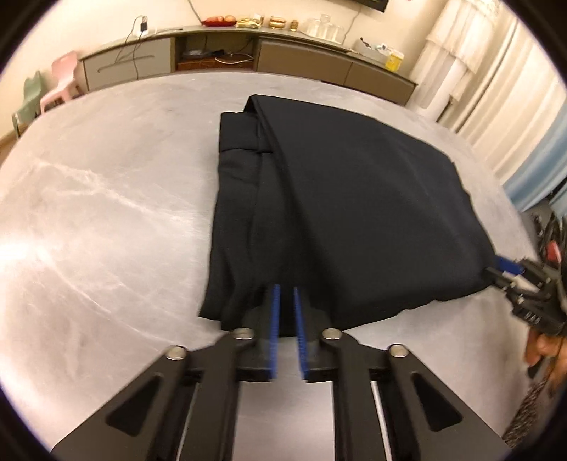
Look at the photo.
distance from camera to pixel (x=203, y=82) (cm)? 25.2
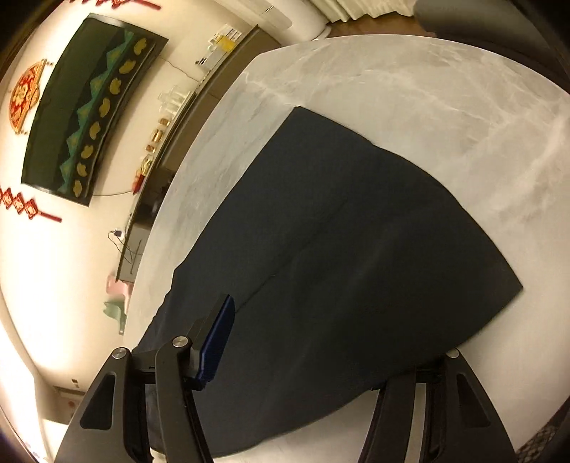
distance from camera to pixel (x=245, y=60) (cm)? 114.4
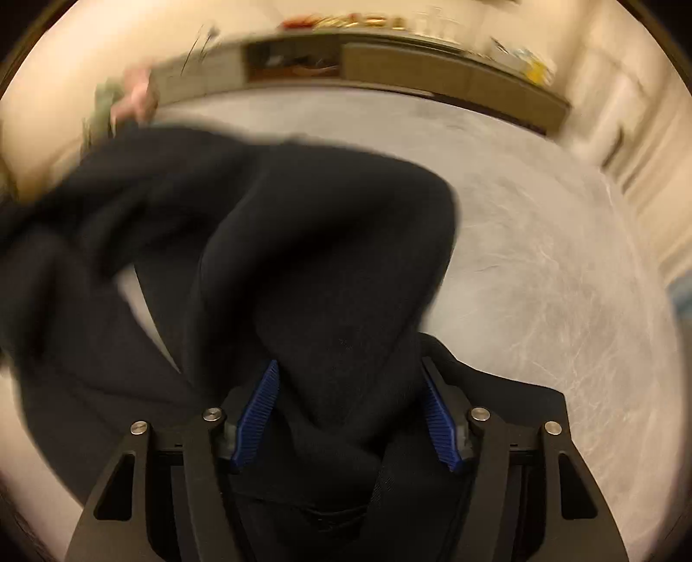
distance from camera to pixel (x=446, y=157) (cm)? 27.7
